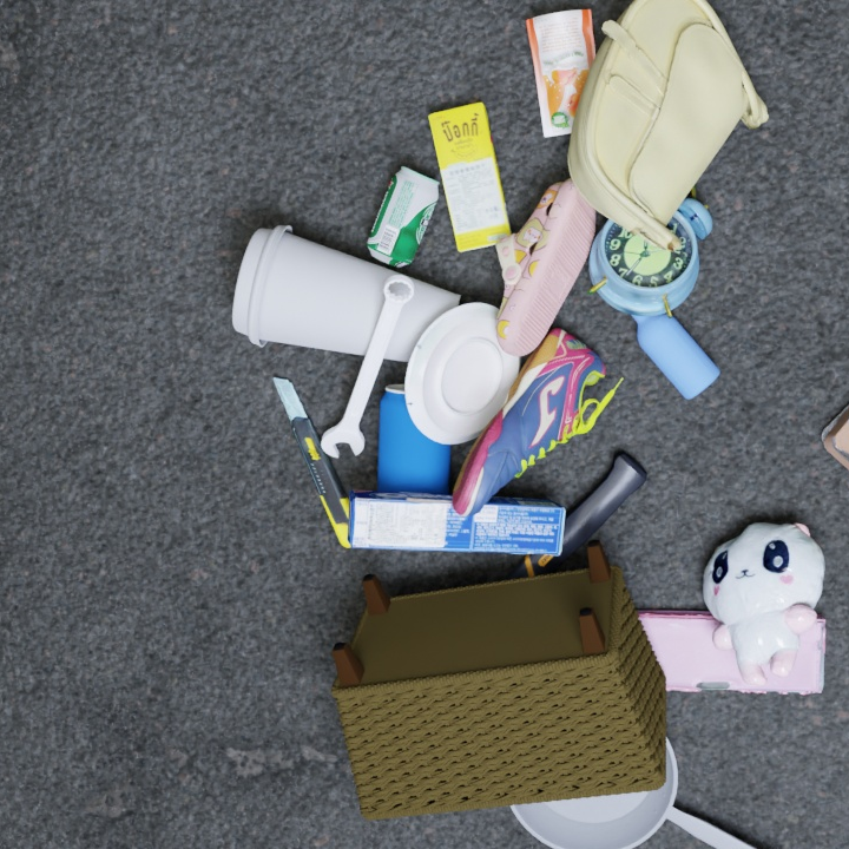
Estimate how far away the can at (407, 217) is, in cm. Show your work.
Edges: (421, 173), (385, 263)
Actual size across the view ≈ 10.5 cm
Size in the image = √((421 - 385)² + (263 - 173)²) = 97 px
Focal length ≈ 1080 px
Distance from the camera = focal length · actual size / size in the image = 1080 · 10.5 / 97 = 116.9 cm
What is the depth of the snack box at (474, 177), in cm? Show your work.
Edges: (455, 106), (484, 247)
Actual size across the view ≈ 15.5 cm
Size in the image = √((484 - 455)² + (247 - 106)²) = 144 px
Distance from the camera = focal length · actual size / size in the image = 1080 · 15.5 / 144 = 116.2 cm
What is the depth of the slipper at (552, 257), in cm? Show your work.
Edges: (580, 192), (498, 342)
Actual size across the view ≈ 18.1 cm
Size in the image = √((580 - 498)² + (342 - 192)²) = 171 px
Distance from the camera = focal length · actual size / size in the image = 1080 · 18.1 / 171 = 114.3 cm
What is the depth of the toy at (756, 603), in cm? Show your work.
Edges: (763, 522), (763, 684)
Actual size across the view ≈ 17.3 cm
Size in the image = 684 - 522 = 162 px
Distance from the camera = focal length · actual size / size in the image = 1080 · 17.3 / 162 = 115.3 cm
